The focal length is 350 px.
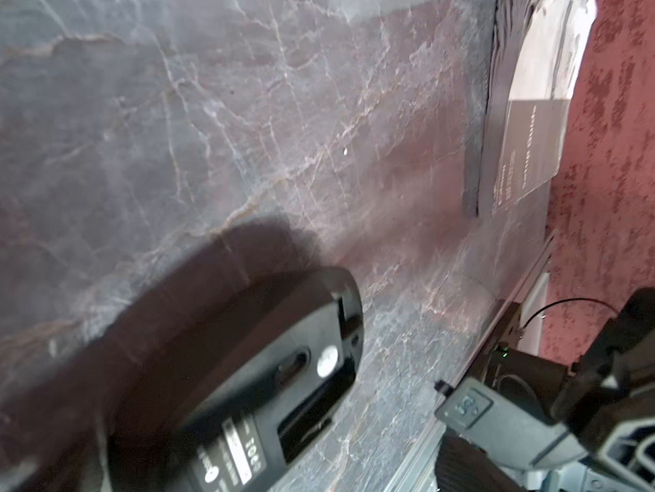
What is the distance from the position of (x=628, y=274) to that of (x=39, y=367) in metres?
0.72

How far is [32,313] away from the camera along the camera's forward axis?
2.89 inches

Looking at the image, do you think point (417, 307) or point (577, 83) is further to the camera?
point (577, 83)

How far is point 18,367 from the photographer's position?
0.07 m

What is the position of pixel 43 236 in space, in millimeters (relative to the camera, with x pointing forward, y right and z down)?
(73, -66, -2)

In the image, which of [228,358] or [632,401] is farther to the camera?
[632,401]

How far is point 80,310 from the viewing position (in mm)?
82

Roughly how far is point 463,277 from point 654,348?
0.573ft

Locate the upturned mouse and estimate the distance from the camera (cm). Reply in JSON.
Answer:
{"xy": [232, 418], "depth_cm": 9.4}

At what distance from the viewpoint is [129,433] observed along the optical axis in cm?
8.6

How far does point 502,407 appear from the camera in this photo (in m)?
0.13

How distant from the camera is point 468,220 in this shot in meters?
0.31

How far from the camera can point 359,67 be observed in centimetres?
16.3

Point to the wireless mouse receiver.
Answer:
[444, 389]

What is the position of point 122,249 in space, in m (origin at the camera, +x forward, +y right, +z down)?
(0.089, -0.056, 0.001)

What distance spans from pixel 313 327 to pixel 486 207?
0.25 m

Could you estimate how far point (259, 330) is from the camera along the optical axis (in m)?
0.10

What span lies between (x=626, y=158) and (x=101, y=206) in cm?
65.6

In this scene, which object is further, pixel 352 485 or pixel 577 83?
pixel 577 83
